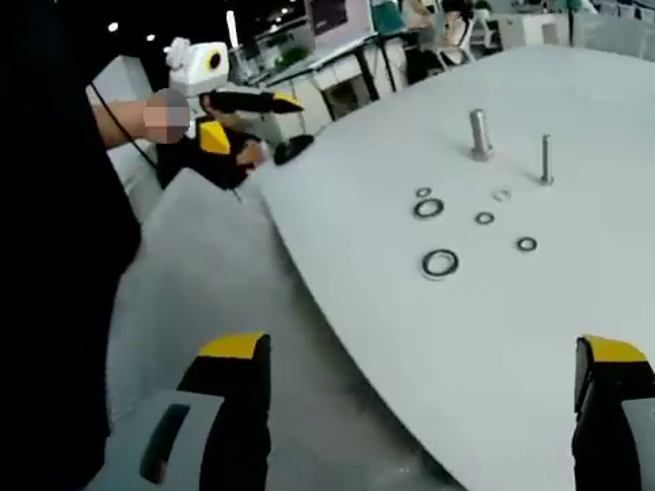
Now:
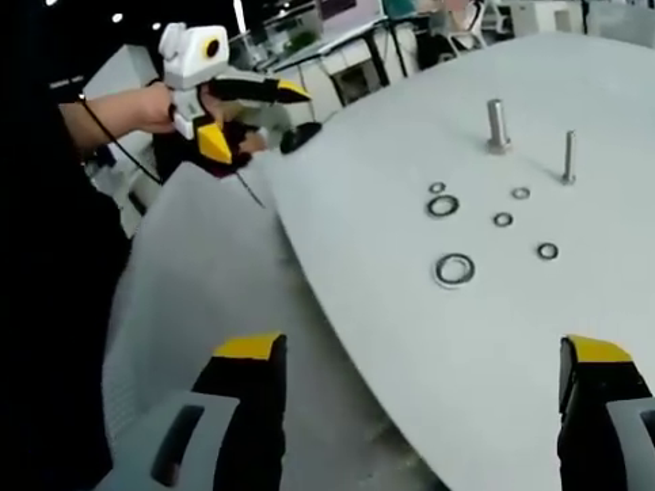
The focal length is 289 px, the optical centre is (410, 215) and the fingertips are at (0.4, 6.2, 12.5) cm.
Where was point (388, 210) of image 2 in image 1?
[377, 214]
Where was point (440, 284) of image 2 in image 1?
[426, 276]
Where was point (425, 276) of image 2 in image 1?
[412, 270]
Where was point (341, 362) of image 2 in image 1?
[339, 359]
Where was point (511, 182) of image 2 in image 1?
[493, 185]
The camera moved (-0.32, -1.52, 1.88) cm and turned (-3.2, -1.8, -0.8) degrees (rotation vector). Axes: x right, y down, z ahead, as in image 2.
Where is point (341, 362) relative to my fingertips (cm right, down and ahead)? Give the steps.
Same point in image 1: (339, 359)
Lens distortion: too large to triangulate
Estimated depth: about 20.8 cm
Right of the camera: about -5.6 cm
Down from the camera: about 12.0 cm
Offset = (right, down, depth) - fingertips = (-5.6, 12.0, 20.8) - (0.4, 6.2, 12.5) = (-6.0, 5.8, 8.3) cm
Between the fingers? no
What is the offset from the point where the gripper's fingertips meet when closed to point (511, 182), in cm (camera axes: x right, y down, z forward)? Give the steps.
Same point in image 1: (493, 185)
Lens distortion: too large to triangulate
Estimated depth: about 30.1 cm
Right of the camera: about 11.2 cm
Down from the camera: about -3.6 cm
Offset = (right, down, depth) - fingertips = (11.2, -3.6, 30.1) - (0.4, 6.2, 12.5) = (10.8, -9.8, 17.6) cm
Between the fingers? no
